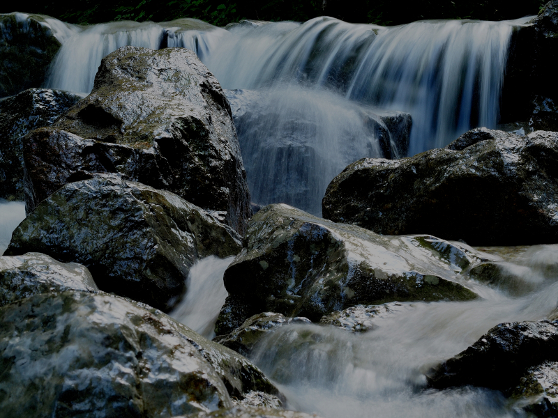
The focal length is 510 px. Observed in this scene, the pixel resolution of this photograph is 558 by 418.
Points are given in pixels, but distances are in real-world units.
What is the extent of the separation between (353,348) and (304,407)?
0.50 metres

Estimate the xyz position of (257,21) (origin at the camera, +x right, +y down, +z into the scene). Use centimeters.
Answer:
(-55, -469, 1283)

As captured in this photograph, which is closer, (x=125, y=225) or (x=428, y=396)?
(x=428, y=396)

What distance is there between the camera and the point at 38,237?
369 cm

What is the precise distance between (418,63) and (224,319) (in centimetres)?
749

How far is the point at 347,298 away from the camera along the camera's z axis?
3033 mm

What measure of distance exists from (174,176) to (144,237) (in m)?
1.18

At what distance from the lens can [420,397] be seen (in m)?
2.21

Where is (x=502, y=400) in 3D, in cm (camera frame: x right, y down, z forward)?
(91, 78, 210)

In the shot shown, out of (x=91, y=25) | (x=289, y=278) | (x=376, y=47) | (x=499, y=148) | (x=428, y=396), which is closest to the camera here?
(x=428, y=396)

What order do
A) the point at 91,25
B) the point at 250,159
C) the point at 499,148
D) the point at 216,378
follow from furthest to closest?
the point at 91,25, the point at 250,159, the point at 499,148, the point at 216,378

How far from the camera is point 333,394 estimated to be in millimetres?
2309

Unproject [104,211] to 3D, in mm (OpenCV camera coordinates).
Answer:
(-1268, 18, 3717)

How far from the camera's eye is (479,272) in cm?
337

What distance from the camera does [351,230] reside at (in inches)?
145

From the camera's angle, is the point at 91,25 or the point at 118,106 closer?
the point at 118,106

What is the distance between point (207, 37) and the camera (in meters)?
12.0

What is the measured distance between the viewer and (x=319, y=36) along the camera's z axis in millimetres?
10641

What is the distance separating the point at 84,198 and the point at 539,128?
7.39m

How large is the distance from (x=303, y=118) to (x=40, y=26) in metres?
6.99

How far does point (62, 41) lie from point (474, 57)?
28.8 ft

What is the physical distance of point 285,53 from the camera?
1060 centimetres

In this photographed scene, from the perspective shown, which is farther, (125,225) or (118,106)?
(118,106)
